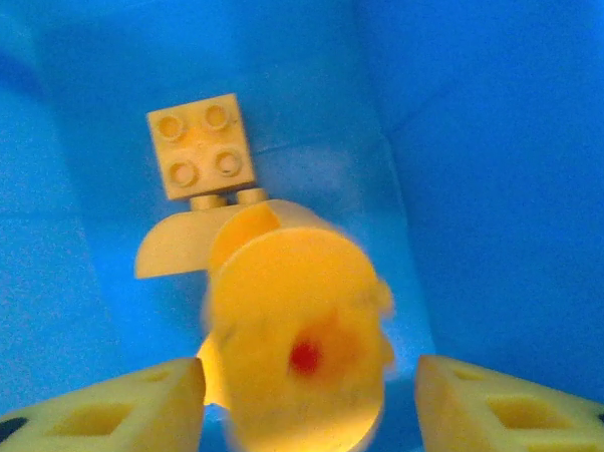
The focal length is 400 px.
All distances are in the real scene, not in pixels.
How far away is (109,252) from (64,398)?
9.7 centimetres

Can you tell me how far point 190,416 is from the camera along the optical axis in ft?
0.27

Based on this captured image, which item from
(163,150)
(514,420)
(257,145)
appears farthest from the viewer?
(257,145)

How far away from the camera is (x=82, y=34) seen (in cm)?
15.4

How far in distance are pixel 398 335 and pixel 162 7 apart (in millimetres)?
161

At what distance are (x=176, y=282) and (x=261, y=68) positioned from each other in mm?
92

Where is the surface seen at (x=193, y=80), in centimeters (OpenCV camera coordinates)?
(-4.3, -5.7, 15.6)

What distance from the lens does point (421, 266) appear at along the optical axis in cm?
14.8

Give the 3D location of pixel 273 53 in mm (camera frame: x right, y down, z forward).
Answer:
(-11, -68, 155)

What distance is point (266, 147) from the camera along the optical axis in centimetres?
15.7

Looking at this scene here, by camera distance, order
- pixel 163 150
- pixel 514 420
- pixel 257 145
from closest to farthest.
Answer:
pixel 514 420 → pixel 163 150 → pixel 257 145

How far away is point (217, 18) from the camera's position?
0.507 ft

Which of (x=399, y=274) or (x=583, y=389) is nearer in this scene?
(x=583, y=389)

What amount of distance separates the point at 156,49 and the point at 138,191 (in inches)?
2.23

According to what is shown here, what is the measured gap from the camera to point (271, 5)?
15.4cm

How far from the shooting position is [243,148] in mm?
137

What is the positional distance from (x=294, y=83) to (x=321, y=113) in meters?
0.02

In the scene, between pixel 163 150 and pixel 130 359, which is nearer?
pixel 163 150

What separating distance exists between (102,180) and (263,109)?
7.0cm

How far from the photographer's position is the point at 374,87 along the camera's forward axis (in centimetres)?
15.2

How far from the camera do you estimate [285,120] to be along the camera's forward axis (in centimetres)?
15.7

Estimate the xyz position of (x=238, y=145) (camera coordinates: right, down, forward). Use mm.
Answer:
(-22, -28, 137)

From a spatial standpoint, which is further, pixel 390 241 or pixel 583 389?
pixel 390 241
